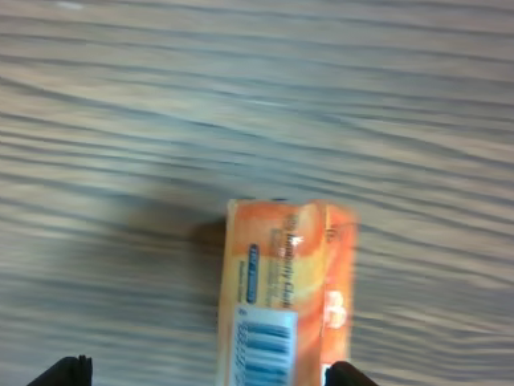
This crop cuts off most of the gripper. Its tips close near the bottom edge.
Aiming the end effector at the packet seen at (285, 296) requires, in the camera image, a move up.
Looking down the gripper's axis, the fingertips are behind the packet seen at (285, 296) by 0.01m.
